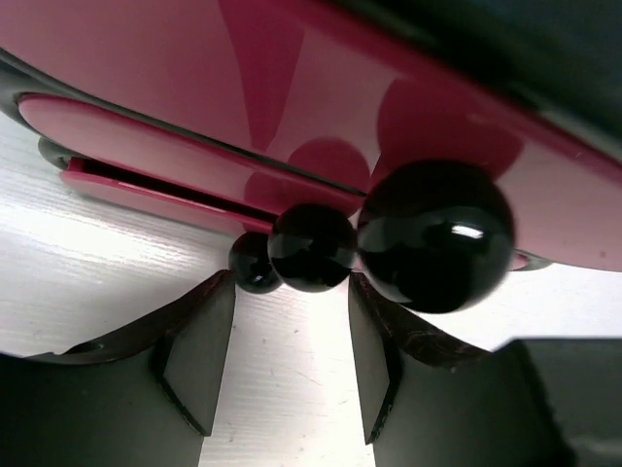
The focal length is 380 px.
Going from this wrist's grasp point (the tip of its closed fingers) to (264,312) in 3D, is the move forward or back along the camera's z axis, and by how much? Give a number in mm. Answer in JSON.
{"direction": "forward", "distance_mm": 69}

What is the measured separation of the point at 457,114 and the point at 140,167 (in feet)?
0.34

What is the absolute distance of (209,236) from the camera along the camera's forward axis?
207 mm

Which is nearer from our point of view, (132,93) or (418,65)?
(418,65)

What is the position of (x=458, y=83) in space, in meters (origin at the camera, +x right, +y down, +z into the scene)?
(0.021, -0.021, 0.053)

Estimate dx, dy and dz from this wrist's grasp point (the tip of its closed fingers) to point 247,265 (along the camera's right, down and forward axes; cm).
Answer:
(-2.0, -0.4, 2.3)

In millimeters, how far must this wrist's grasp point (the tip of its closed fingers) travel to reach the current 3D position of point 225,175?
53

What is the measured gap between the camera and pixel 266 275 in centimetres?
17.3

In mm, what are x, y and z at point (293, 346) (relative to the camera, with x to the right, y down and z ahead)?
(-6, 64, 223)

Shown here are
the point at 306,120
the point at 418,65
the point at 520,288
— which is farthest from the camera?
the point at 520,288

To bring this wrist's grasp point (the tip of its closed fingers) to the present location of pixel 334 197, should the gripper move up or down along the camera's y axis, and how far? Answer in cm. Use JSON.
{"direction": "up", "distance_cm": 2.8}

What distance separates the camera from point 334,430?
0.23 m

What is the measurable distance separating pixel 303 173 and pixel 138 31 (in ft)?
0.17

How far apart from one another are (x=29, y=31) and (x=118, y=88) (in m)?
0.02

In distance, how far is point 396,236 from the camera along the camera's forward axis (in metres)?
0.07

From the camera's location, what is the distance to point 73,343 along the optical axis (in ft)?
0.59

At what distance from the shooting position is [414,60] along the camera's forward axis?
0.05m

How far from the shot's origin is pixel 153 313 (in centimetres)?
9.9

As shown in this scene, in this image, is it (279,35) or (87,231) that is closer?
(279,35)

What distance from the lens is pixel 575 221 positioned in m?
0.09

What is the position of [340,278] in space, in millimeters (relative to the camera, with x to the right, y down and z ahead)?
(12, 14, 126)

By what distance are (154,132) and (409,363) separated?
8.0 cm

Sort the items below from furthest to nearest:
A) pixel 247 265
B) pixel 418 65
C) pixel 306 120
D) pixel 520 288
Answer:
pixel 520 288 > pixel 247 265 > pixel 306 120 > pixel 418 65

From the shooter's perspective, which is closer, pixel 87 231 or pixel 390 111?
pixel 390 111

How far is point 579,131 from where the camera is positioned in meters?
0.06

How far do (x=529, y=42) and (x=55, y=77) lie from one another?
8.5 cm

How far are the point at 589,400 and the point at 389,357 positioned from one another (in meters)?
0.05
